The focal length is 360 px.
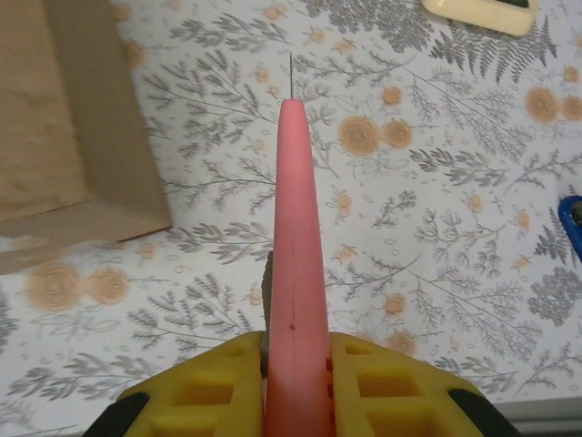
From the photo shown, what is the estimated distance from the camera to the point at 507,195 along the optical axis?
0.365 m

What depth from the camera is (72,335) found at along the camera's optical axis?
28.1 centimetres

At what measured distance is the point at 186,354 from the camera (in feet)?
0.967

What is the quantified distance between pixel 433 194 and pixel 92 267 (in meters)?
0.315

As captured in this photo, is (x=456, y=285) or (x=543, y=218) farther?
(x=543, y=218)

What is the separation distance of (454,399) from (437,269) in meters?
0.303

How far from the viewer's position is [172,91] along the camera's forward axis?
0.314 m

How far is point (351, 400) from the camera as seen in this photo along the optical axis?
0.207 feet

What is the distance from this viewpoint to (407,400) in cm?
6.2

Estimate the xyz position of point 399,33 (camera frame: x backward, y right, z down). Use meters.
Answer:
(-0.361, 0.109, -0.189)

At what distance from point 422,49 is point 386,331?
11.23 inches

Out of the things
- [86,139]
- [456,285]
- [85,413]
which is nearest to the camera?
[86,139]

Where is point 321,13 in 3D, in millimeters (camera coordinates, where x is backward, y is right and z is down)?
(-348, 27, -202)

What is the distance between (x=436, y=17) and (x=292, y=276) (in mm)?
397

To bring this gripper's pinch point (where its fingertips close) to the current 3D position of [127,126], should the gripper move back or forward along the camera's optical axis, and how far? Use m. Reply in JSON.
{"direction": "forward", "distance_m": 0.150}

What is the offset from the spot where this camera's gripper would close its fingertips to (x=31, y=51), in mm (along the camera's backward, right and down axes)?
(-48, -107, -103)

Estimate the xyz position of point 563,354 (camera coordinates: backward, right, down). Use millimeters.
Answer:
(-359, 275, 139)

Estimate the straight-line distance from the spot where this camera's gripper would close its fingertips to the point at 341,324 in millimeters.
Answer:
239

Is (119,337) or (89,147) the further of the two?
(119,337)

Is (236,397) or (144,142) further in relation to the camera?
(144,142)

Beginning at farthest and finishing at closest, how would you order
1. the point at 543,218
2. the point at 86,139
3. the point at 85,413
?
1. the point at 543,218
2. the point at 85,413
3. the point at 86,139

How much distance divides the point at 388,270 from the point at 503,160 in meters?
0.174

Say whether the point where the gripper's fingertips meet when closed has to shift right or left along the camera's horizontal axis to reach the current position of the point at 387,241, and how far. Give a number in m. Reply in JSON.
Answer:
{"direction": "right", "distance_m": 0.088}

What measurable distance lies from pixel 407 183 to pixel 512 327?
17.9 centimetres

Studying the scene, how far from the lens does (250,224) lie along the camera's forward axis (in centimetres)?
31.5

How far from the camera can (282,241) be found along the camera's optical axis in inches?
3.40

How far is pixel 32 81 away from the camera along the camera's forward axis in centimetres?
14.0
